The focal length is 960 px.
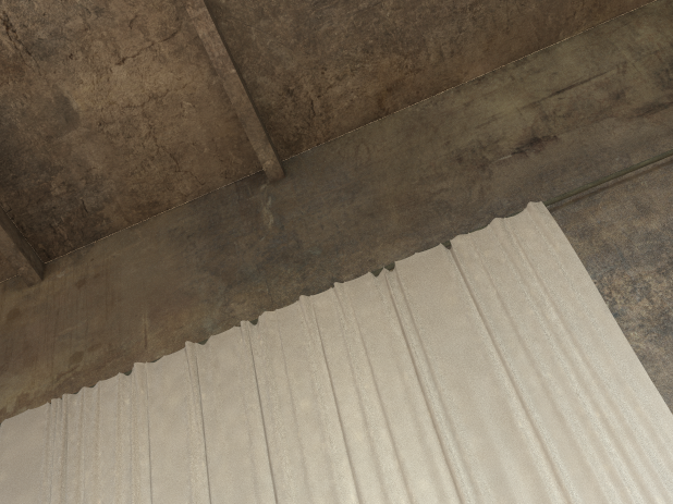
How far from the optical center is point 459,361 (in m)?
7.94

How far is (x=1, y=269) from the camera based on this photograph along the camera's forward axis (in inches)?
470

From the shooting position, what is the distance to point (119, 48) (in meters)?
10.7

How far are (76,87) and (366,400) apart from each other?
17.0 feet

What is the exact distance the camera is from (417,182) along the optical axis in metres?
10.5

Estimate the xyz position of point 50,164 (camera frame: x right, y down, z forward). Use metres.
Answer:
(-3.26, -0.97, 11.32)

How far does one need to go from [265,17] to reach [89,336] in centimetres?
389

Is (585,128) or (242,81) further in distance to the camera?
(242,81)

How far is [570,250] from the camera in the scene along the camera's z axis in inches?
336

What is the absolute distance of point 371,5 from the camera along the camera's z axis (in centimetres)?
1097

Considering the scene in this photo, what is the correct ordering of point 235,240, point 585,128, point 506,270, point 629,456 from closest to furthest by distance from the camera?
1. point 629,456
2. point 506,270
3. point 585,128
4. point 235,240

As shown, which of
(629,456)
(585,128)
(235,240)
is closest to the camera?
(629,456)

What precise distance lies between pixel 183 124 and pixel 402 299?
385 cm

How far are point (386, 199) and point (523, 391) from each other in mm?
3543

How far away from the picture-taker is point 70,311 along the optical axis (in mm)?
10967

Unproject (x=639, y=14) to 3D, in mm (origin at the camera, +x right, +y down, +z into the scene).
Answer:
(3388, -2594, 11391)

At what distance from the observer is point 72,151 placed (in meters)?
11.3

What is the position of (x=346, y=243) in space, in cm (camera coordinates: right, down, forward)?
(11, -8, 1008)

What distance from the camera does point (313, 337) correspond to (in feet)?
29.0

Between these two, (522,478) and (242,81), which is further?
(242,81)

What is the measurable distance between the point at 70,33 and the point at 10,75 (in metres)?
0.81

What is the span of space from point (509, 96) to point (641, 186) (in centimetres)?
244

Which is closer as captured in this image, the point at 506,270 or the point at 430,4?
the point at 506,270
